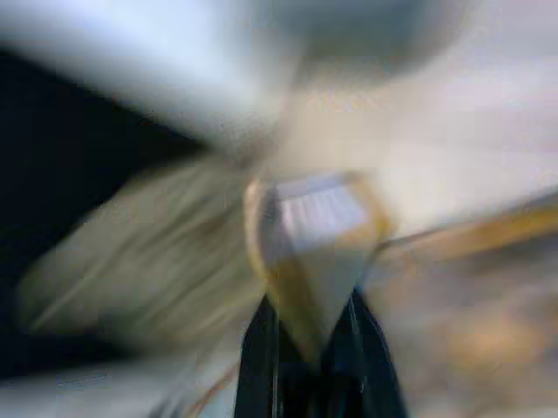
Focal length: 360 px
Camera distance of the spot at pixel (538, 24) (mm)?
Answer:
800 millimetres
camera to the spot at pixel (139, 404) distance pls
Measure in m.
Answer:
0.801 metres
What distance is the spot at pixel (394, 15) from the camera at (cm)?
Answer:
98.5 centimetres
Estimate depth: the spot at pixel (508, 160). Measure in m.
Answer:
0.811 metres
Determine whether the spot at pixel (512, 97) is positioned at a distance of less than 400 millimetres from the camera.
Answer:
no
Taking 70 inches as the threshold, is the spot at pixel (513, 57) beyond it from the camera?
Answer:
no
